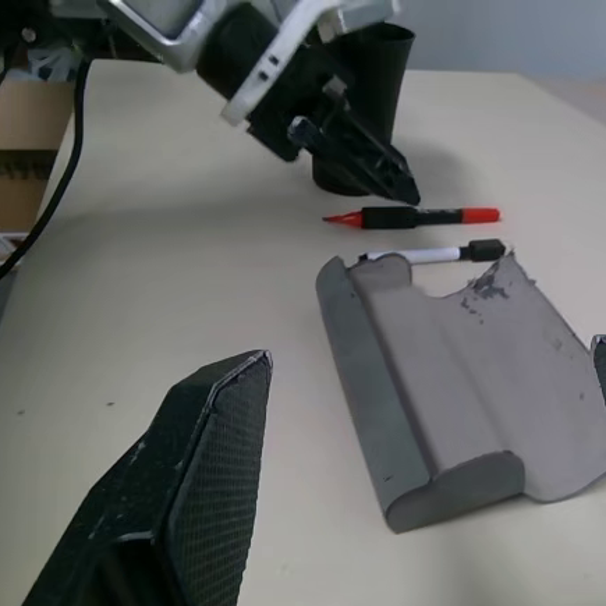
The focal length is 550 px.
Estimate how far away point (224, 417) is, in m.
0.07
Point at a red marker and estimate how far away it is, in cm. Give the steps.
Position in the image: (374, 216)
Endpoints: (325, 218), (499, 218)
Size in pixels = 499 - 325 = 174 px
Actual size ≈ 13.8 cm
Distance from the camera = focal length × actual size / size in pixels = 550 × 13.8 / 174 = 43.6 cm
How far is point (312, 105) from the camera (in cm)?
30.0
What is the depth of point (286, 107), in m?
0.30
